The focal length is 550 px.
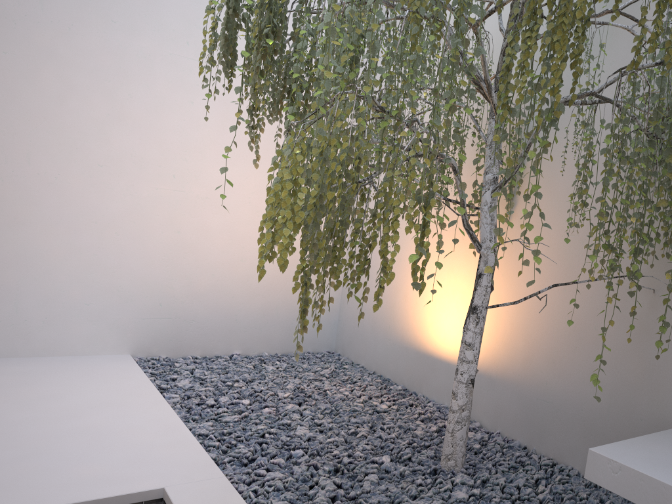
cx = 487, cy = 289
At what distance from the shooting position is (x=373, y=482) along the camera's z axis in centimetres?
231

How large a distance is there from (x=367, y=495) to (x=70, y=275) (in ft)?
8.61

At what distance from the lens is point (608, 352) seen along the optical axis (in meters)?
2.63

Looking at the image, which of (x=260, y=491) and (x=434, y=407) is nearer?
(x=260, y=491)

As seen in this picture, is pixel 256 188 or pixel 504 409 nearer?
pixel 504 409

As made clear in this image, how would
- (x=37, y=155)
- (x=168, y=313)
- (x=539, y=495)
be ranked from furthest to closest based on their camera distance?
(x=168, y=313)
(x=37, y=155)
(x=539, y=495)

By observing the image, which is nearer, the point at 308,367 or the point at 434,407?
the point at 434,407

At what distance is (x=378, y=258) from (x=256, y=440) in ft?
6.25

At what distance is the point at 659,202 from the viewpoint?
1836 mm

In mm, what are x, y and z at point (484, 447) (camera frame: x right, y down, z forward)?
(-20, 847, 2949)

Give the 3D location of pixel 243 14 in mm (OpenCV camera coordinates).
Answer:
(-963, -1044, 2097)

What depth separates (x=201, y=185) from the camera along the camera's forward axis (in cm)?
383

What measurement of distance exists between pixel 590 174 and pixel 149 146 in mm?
3002

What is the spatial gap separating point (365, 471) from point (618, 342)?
1.27 m

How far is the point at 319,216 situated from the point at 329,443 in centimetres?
154

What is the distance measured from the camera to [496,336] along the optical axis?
10.5ft

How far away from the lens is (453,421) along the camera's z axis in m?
2.53

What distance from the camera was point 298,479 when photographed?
228 centimetres

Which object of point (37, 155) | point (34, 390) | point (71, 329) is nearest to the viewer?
point (34, 390)

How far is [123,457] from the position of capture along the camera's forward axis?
2.20 meters

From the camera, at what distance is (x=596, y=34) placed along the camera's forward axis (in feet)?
9.19

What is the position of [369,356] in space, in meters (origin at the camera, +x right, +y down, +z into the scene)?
(-0.93, 0.51, 4.26)

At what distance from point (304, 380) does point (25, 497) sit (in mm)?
1883
